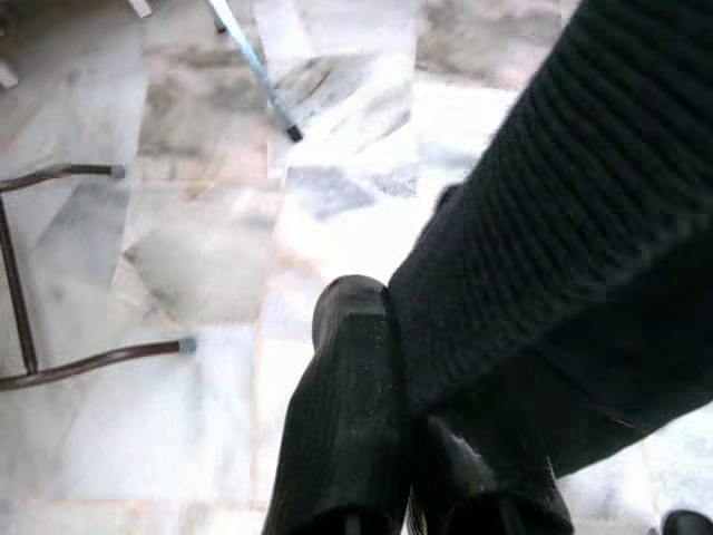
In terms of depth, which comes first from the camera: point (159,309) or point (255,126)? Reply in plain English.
Looks like point (159,309).
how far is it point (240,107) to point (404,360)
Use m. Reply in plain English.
Around 1.057 m.
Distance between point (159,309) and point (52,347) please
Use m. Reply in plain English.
Estimated: 0.214 m.
